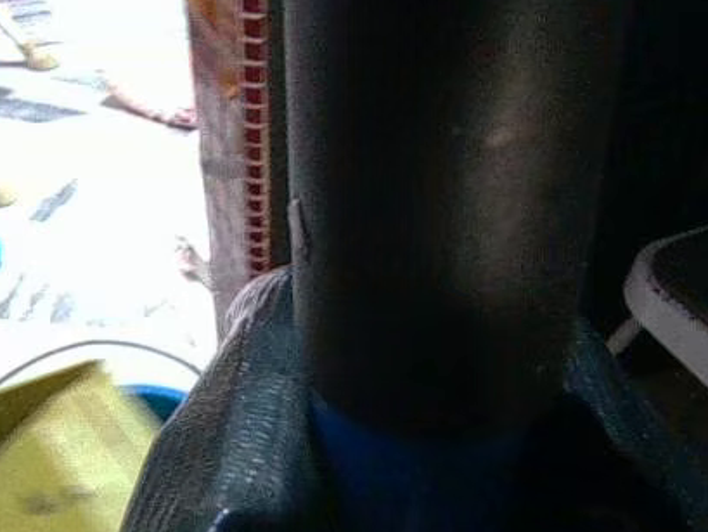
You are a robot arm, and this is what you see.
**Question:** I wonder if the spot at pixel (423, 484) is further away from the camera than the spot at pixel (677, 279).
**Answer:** No

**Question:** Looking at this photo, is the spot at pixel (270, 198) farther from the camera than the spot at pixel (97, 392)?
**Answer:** Yes

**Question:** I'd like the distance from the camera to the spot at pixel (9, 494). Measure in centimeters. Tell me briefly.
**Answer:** About 52.6cm from the camera.

